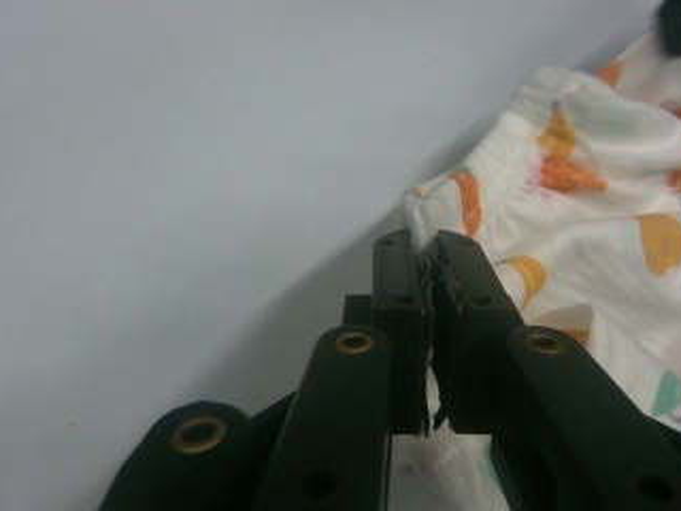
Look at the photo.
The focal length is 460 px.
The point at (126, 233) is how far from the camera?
16.4 cm.
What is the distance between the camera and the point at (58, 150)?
17.9 cm.
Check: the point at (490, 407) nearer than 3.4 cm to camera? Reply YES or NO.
NO.
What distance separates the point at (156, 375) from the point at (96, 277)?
4.0 cm.
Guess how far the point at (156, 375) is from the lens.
14.0 cm.
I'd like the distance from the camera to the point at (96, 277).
15.4 cm.
